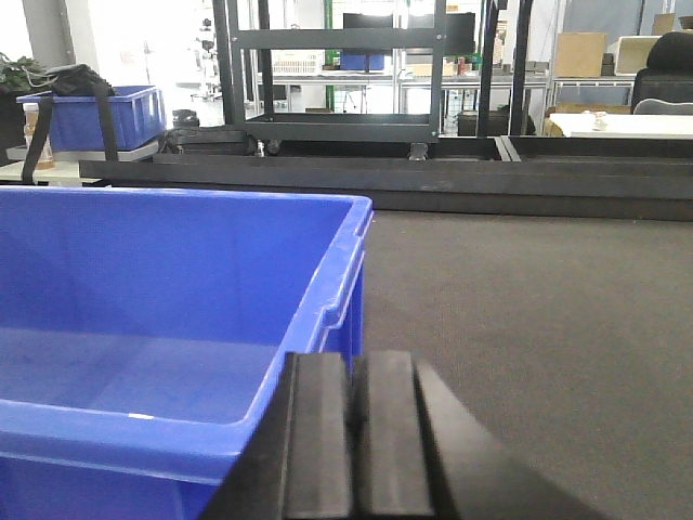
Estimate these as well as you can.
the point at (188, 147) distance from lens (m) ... 1.651
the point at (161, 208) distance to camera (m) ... 0.540
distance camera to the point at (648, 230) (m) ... 0.930
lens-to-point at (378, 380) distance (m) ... 0.098
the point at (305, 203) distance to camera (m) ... 0.516
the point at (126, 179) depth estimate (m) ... 1.151
